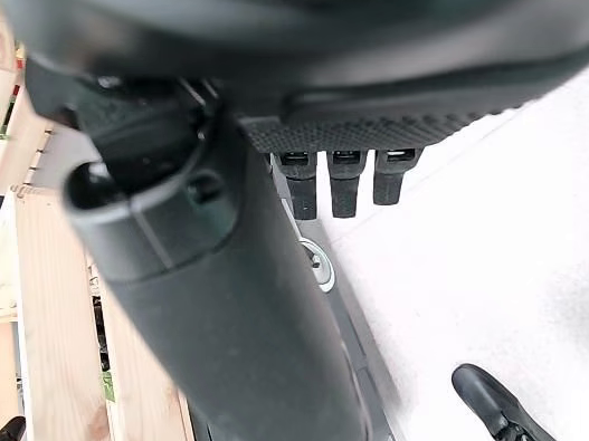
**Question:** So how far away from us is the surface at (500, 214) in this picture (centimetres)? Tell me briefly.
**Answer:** The surface at (500, 214) appears at a camera distance of 54.1 centimetres.

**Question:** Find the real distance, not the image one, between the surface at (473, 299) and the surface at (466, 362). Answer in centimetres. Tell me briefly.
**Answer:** Straight-line distance, the surface at (473, 299) to the surface at (466, 362): 10.7 centimetres.

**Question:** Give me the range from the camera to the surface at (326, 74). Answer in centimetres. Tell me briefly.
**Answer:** From where the picture was taken, the surface at (326, 74) is about 4.8 centimetres away.

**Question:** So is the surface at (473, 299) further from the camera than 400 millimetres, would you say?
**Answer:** Yes.

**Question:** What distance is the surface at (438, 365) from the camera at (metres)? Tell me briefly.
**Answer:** Relative to the camera, the surface at (438, 365) sits at a depth of 0.571 metres.

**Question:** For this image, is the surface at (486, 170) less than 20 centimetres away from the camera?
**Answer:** No.

